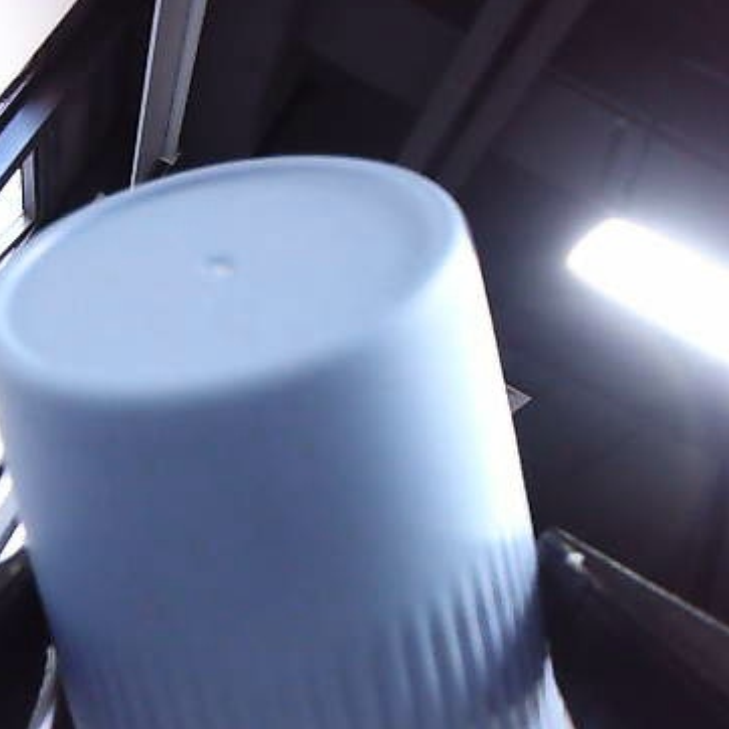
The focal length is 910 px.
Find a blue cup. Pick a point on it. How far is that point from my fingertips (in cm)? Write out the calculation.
Where the fingertips would meet: pixel (296, 564), depth ≈ 13.3 cm
Blue cup: pixel (264, 502), depth ≈ 8.9 cm
Ahead = object depth - fingertip depth = 8.9 - 13.3 = -4.4 cm
Right of the fingertips ≈ -0.3 cm
Down from the fingertips ≈ -1.5 cm
Straight-line distance = √(ahead² + right² + down²) = √((-4.4)² + (-0.3)² + (-1.5)²) = 4.7 cm
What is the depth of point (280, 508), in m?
0.089
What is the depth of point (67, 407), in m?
0.090
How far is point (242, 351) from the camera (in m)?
0.090
